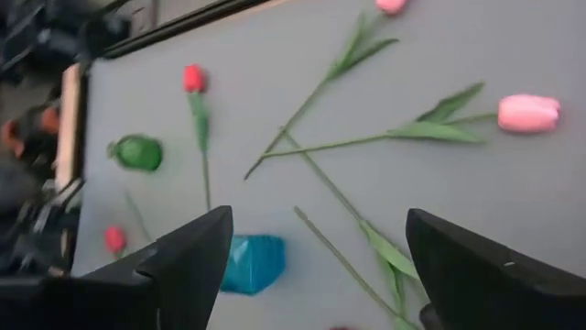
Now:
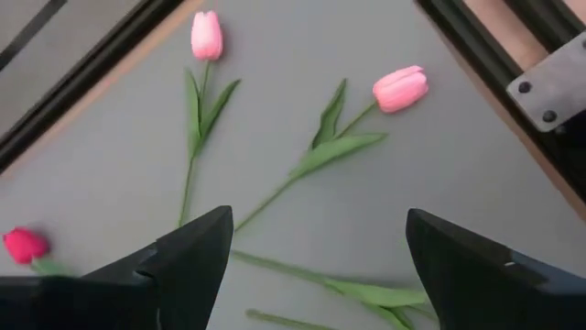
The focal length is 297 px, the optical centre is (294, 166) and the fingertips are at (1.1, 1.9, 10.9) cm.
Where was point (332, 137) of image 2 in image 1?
[440, 121]
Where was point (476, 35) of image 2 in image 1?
out of view
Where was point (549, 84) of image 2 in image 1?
out of view
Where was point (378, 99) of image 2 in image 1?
[499, 112]
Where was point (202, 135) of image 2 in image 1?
[343, 67]
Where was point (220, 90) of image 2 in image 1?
[377, 39]
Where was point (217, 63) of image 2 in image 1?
[388, 17]
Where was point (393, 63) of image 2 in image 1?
[536, 88]
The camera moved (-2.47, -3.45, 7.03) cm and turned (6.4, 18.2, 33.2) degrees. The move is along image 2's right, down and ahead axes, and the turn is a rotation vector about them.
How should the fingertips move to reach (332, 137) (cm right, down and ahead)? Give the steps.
Same point in image 1: (440, 121)
Lens distortion: small
Corrected for the turn = (440, 121) rotated by (-6.4, -18.2, -33.2) degrees = (305, 115)
Shift in x = 305 - 332 = -27 px
Pixels from centre = 305 - 294 = 11 px
Depth = (focal length * move right - pixels from centre * move ahead) / shift = (297 * (-2.47) - 11 * 7.03) / (-27) = (-733.59 - 77.33) / (-27) = -810.92 / (-27) = 30.0 cm
Right of the camera = (x - centre x) * depth / focal length = (332 - 294) * 30.0 / 297 = 3.8 cm
Down from the camera = (y - centre y) * depth / focal length = (137 - 166) * 30.0 / 297 = -2.9 cm
From the fingertips = (right, down, depth) - fingertips = (3.8, -2.9, 30.0) - (1.1, 1.9, 10.9) = (2.7, -4.8, 19.1) cm
Between the fingers? no
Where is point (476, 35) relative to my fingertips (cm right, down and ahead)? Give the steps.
Same point in image 1: out of view, so can't triangulate
Depth: about 26.4 cm
Right of the camera: about 16.5 cm
Down from the camera: about -11.9 cm
From the fingertips = (right, down, depth) - fingertips = (16.5, -11.9, 26.4) - (1.1, 1.9, 10.9) = (15.4, -13.8, 15.5) cm
Between the fingers? no
